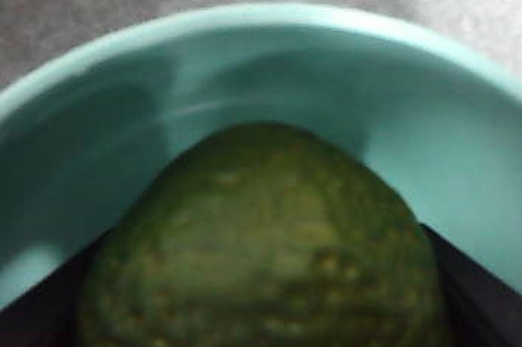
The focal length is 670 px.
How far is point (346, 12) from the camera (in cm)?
9.4
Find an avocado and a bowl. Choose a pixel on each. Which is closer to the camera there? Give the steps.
Avocado: pixel (262, 299), depth ~ 7.6 cm
Bowl: pixel (45, 166), depth ~ 12.3 cm
Comparison: 7.6 < 12.3
Closer: avocado
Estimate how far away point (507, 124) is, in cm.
10.5
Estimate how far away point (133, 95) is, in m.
0.118
